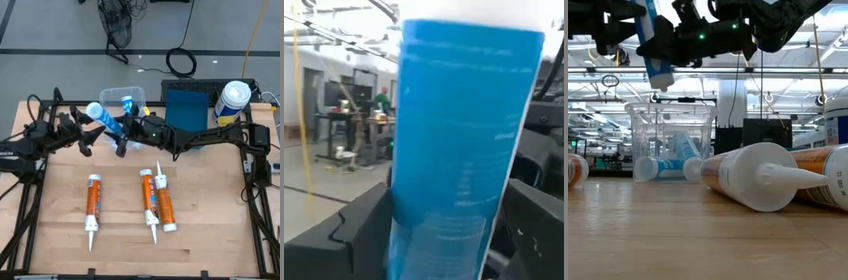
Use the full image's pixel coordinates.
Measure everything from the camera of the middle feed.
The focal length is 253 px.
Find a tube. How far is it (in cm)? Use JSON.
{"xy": [459, 140], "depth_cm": 7.5}
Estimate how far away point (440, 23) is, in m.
0.066
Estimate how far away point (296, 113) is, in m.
5.828
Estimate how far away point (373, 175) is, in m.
4.076
